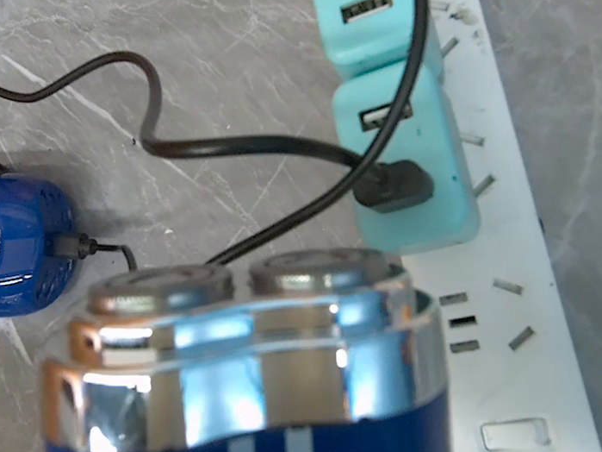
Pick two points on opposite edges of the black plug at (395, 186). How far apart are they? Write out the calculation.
True span: about 1.7 cm
Edge pixels: (353, 192), (432, 181)
Span in the image = sqrt((432 - 353)^2 + (192 - 181)^2) = 80 px
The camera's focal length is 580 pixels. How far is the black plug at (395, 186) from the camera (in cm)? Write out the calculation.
Distance = focal length * true span / span in the image = 580 * 1.7 / 80 = 12.3 cm
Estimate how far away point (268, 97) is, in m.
0.228
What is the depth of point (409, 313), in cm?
7.4
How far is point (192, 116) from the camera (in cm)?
24.0
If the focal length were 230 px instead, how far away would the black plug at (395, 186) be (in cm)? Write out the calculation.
Distance = focal length * true span / span in the image = 230 * 1.7 / 80 = 4.9 cm
